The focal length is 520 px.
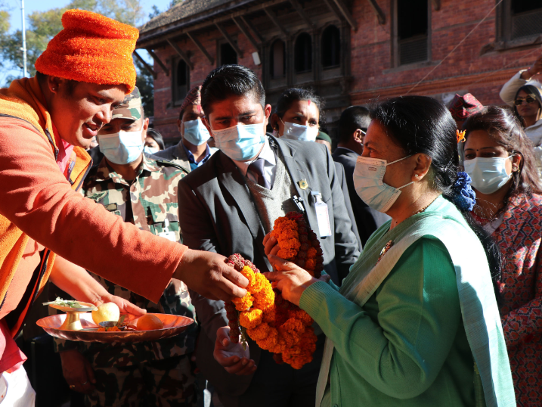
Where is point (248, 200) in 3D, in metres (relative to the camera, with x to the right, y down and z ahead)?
(-0.12, -0.02, 2.68)

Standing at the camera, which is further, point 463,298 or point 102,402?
point 102,402

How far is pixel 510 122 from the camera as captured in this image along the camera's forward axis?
3.23m

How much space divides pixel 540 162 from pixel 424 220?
4.24 m

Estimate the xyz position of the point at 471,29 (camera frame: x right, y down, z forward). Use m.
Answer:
(5.07, -4.42, 13.30)

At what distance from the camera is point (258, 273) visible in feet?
6.30

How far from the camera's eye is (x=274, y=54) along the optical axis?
60.2 feet

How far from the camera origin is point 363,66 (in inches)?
614

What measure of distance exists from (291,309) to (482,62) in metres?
12.7

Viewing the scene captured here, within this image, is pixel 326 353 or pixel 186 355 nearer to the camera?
pixel 326 353

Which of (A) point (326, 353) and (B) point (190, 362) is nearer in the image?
(A) point (326, 353)

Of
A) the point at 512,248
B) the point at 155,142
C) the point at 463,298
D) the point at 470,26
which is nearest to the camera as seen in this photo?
the point at 463,298

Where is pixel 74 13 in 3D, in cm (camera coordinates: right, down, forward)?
(-71, -68, 183)

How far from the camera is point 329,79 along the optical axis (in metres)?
16.3

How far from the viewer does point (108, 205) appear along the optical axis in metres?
3.30

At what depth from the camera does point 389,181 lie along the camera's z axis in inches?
80.8

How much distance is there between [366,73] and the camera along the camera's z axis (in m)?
15.6

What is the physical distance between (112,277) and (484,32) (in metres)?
13.7

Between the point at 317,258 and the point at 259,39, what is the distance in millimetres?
17135

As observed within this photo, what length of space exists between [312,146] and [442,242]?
4.53 feet

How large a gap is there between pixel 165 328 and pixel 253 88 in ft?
4.74

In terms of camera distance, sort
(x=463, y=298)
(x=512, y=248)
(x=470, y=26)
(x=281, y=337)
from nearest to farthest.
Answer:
(x=463, y=298) < (x=281, y=337) < (x=512, y=248) < (x=470, y=26)

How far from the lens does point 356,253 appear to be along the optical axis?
2874mm
